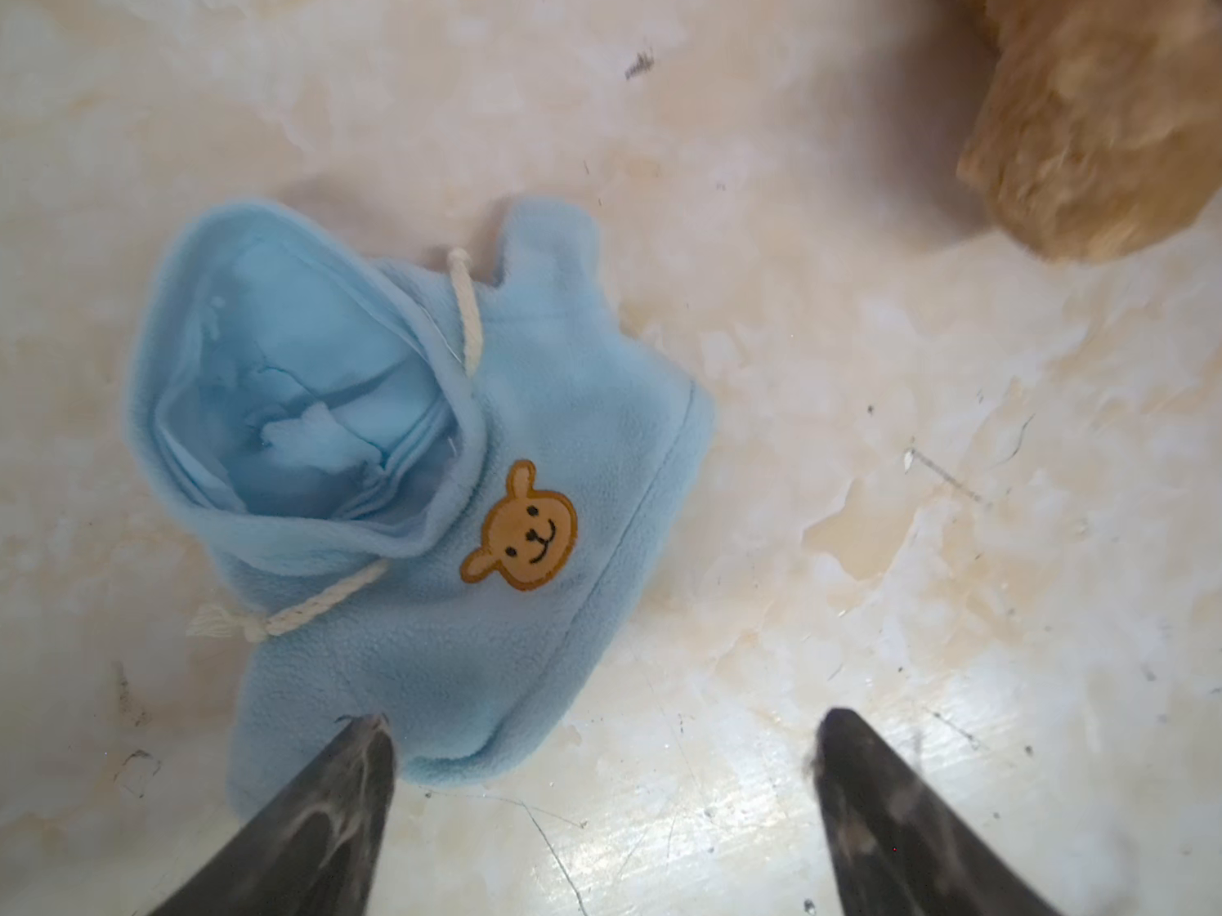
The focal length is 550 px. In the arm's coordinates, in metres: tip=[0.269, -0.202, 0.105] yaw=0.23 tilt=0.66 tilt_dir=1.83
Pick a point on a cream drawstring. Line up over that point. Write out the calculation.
Cream drawstring: pixel (217, 623)
Going straight down, the gripper lands at: (598, 662)
Gap right in the image ≈ -0.130 m
Gap up in the image ≈ 0.009 m
Image right, in the arm's axes = (cos(yaw), sin(yaw)) = (cos(0.23), sin(0.23)) = (0.974, 0.228)
Image up, in the arm's axes = (-sin(yaw), cos(yaw)) = (-0.228, 0.974)
Move = gap right × image right + gap up × image up = -0.130 × (0.974, 0.228) + 0.009 × (-0.228, 0.974) = (-0.129, -0.021) m
Goal = tip + move = (0.269, -0.202) + (-0.129, -0.021) = (0.140, -0.223) m
Length of the move = √((-0.129)² + (-0.021)²) = 0.131 m
Lined up to begin with (within 0.02 m)? 0.131 ≥ 0.02, so no
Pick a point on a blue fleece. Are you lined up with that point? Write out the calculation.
Blue fleece: pixel (326, 449)
Going straight down, the gripper lands at: (598, 662)
Gap right in the image ≈ -0.089 m
Gap up in the image ≈ 0.062 m
Image right, in the arm's axes = (cos(yaw), sin(yaw)) = (cos(0.23), sin(0.23)) = (0.974, 0.228)
Image up, in the arm's axes = (-sin(yaw), cos(yaw)) = (-0.228, 0.974)
Move = gap right × image right + gap up × image up = -0.089 × (0.974, 0.228) + 0.062 × (-0.228, 0.974) = (-0.101, 0.040) m
Goal = tip + move = (0.269, -0.202) + (-0.101, 0.040) = (0.168, -0.162) m
Length of the move = √((-0.101)² + 0.040²) = 0.109 m
Lined up (within 0.02 m)? 0.109 ≥ 0.02, so no
